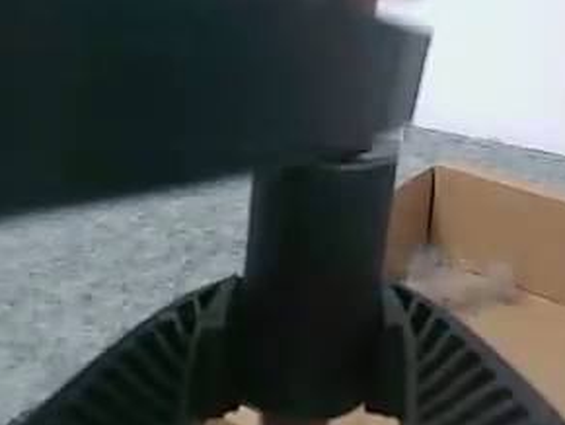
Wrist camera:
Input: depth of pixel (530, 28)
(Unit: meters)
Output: Around 0.464 m
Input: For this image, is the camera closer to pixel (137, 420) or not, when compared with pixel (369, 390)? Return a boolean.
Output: True
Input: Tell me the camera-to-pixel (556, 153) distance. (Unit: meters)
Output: Around 0.481 m
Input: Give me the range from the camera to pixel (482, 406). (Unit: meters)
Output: Around 0.095 m
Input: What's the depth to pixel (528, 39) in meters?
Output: Around 0.467 m
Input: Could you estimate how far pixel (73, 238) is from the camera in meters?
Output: Around 0.399 m
